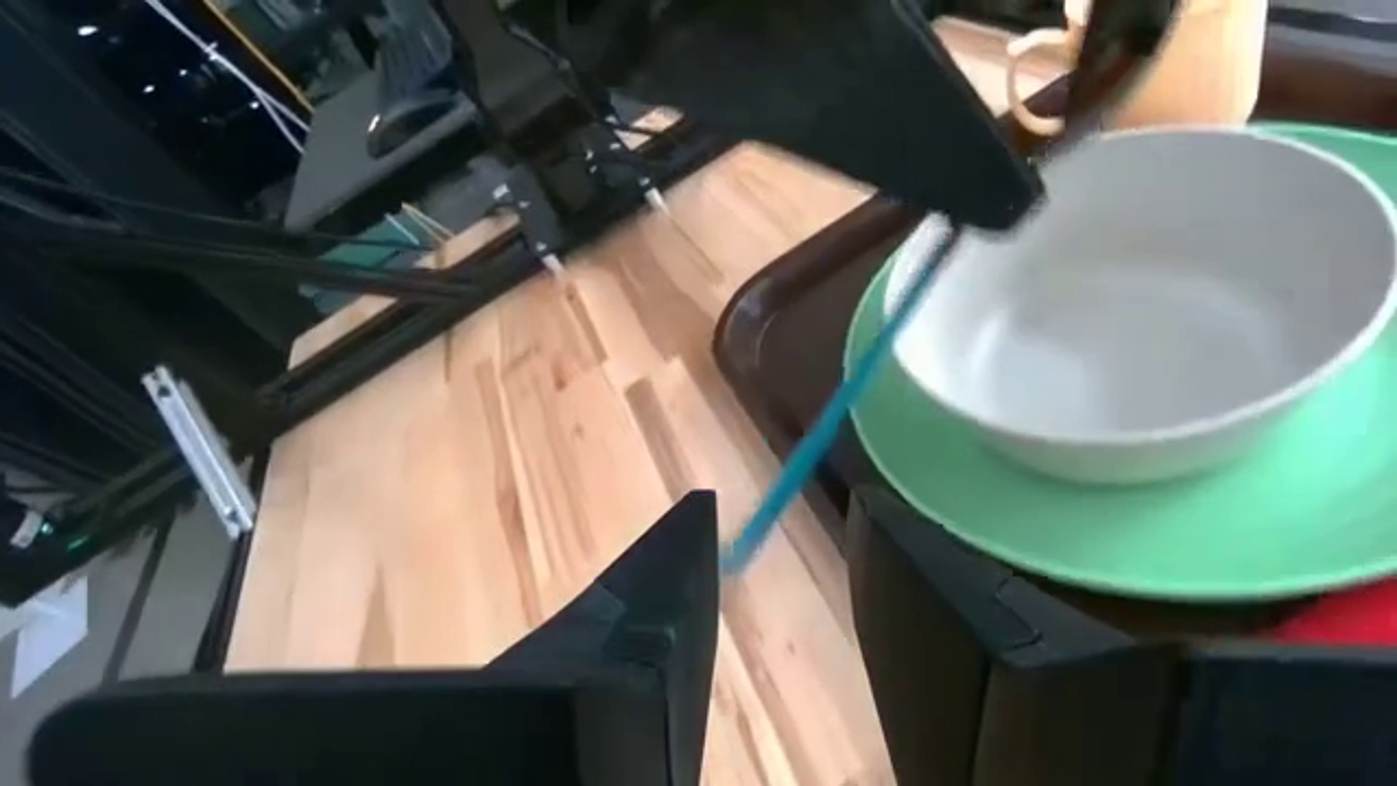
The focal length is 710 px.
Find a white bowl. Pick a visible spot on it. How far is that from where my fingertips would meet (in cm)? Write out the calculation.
Where the fingertips would meet: at (776, 515), depth ≈ 10.9 cm
White bowl: at (1127, 328), depth ≈ 32.1 cm
Ahead = object depth − fingertip depth = 32.1 − 10.9 = 21.2 cm
Right of the fingertips ≈ 18.1 cm
Down from the fingertips ≈ -4.9 cm
Straight-line distance = √(ahead² + right² + down²) = √(21.2² + 18.1² + (-4.9)²) = 28.3 cm
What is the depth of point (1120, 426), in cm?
29.2
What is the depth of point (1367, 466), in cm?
24.6
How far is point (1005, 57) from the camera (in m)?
0.54
